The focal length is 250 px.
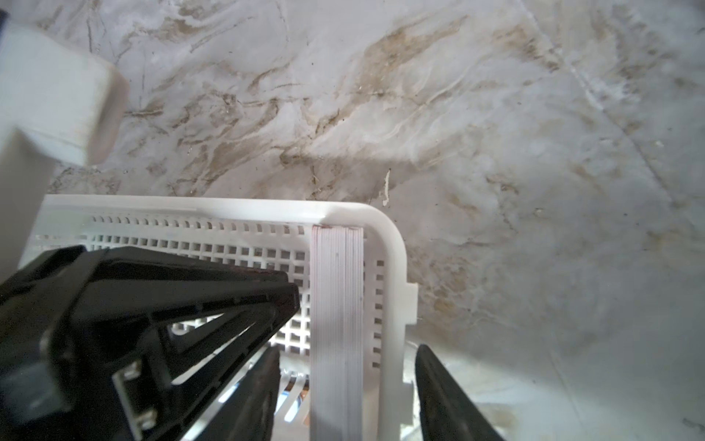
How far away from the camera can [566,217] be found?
0.12 meters

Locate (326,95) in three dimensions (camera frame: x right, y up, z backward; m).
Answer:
(-0.013, 0.071, -0.152)

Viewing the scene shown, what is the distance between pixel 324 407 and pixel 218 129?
0.556ft

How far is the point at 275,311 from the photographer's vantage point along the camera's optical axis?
4.79 inches

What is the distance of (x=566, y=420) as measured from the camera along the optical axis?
0.11 m

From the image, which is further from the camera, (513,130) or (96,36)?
(96,36)

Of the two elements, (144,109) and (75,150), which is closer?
(75,150)

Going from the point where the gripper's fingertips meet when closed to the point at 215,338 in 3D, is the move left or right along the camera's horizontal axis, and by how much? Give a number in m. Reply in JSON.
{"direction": "left", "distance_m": 0.065}

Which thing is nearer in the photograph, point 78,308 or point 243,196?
point 78,308

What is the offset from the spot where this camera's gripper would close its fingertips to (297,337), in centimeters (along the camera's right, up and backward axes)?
(-2.9, -1.6, -5.5)

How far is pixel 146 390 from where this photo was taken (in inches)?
3.60

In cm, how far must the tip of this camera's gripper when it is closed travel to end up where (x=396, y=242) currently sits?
4.6

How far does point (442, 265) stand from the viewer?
0.13 metres

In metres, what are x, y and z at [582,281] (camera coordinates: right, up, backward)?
(0.108, -0.027, -0.113)

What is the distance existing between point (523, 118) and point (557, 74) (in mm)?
24

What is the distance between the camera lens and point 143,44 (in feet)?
0.64

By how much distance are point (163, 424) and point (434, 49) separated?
201 millimetres

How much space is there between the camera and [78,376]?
0.07 meters

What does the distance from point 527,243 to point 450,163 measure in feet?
0.17

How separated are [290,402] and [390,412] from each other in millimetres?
66

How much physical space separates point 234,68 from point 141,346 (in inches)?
6.47

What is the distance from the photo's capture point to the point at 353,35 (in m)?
0.15

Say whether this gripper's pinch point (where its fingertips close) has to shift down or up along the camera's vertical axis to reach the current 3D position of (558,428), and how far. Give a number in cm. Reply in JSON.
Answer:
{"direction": "down", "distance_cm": 3.9}

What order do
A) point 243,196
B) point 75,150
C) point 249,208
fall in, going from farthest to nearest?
point 243,196 → point 249,208 → point 75,150

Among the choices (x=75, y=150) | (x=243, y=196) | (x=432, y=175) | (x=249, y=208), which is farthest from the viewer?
(x=243, y=196)

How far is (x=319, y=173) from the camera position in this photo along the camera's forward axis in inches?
5.94

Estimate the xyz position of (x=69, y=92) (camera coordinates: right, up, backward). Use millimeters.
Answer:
(-76, 33, -68)
